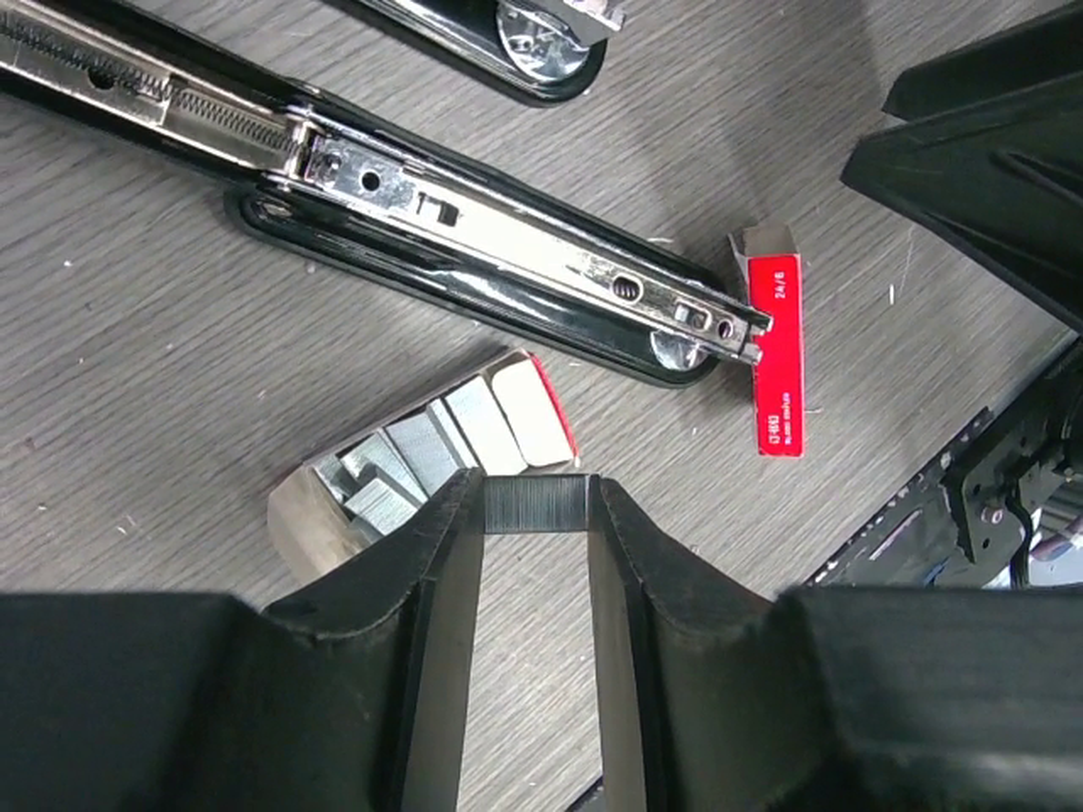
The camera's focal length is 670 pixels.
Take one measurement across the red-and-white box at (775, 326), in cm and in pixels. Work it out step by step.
True size ≈ 7.6 cm
Edge pixels: (764, 225), (791, 457)
Apparent size = √((791 − 764)² + (457 − 225)²) = 234 px
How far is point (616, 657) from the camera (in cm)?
8.8
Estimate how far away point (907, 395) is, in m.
0.299
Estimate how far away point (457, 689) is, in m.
0.105
